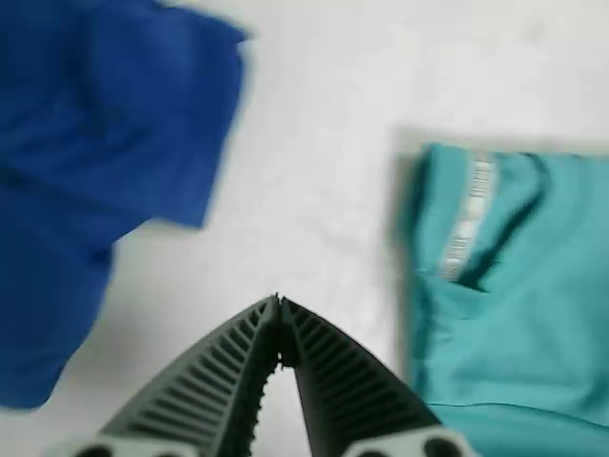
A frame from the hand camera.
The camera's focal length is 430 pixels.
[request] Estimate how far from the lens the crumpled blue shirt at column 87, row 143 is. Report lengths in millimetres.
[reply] It's roughly 192 millimetres from the lens.
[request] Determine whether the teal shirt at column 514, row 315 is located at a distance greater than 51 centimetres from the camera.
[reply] Nope.
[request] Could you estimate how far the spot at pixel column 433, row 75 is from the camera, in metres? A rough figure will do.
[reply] 0.21 metres or so.
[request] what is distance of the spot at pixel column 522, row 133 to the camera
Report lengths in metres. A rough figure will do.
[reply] Close to 0.21 metres.
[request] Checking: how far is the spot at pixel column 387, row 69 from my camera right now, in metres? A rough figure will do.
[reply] That's 0.21 metres.
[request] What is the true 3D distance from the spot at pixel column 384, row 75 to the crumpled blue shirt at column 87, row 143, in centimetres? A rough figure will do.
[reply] My estimate is 14 centimetres.
